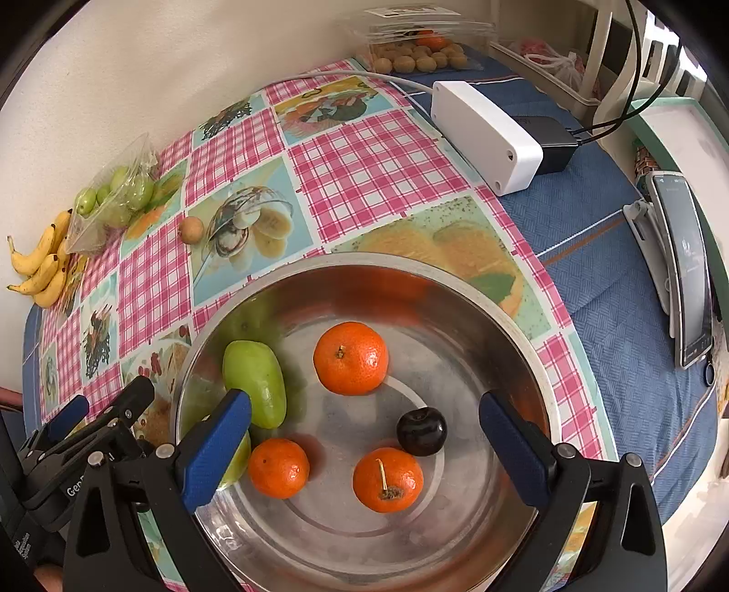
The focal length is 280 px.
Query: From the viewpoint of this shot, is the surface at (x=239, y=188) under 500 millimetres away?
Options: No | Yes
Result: Yes
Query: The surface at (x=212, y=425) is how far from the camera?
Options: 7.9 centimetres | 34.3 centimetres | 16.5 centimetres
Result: 7.9 centimetres
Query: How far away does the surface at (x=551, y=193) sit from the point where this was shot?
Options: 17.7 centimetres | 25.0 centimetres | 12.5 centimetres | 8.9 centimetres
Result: 17.7 centimetres
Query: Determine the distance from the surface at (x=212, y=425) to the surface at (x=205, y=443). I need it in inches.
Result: 0.4 inches.
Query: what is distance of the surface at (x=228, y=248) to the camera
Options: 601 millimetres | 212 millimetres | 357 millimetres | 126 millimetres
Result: 212 millimetres
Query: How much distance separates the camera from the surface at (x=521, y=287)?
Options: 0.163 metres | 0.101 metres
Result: 0.163 metres
